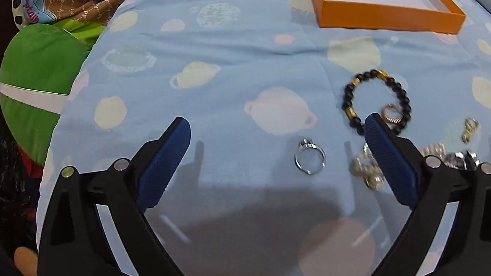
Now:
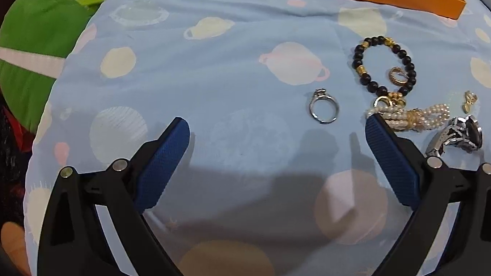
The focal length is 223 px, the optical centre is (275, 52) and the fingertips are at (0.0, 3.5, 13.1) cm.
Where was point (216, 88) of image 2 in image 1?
[203, 141]
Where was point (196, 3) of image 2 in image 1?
[182, 46]
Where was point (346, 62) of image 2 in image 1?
[335, 104]
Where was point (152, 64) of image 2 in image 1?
[142, 116]
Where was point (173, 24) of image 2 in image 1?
[160, 70]
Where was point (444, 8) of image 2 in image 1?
[443, 24]
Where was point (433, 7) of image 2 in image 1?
[431, 25]
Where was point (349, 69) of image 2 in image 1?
[338, 112]
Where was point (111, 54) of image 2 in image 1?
[104, 103]
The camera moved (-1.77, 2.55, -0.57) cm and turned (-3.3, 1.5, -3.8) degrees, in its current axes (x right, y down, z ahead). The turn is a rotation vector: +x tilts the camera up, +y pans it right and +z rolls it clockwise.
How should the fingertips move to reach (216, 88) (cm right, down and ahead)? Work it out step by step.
Same point in image 1: (203, 141)
Lens distortion: too large to triangulate
Estimated depth ~ 14.7 cm
Right of the camera ~ -4.0 cm
Down from the camera ~ 2.5 cm
Offset = (right, down, depth) - fingertips = (-4.0, 2.5, 14.7) - (0.0, 3.5, 13.1) = (-4.0, -1.0, 1.6) cm
If I closed now, would that point be between the fingertips? no
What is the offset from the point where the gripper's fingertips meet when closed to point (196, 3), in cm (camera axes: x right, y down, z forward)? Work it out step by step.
Same point in image 1: (182, 46)
Lens distortion: too large to triangulate
Estimated depth ~ 21.2 cm
Right of the camera ~ -8.0 cm
Down from the camera ~ -5.0 cm
Offset = (right, down, depth) - fingertips = (-8.0, -5.0, 21.2) - (0.0, 3.5, 13.1) = (-8.0, -8.5, 8.1) cm
If I closed now, would that point be between the fingertips? no
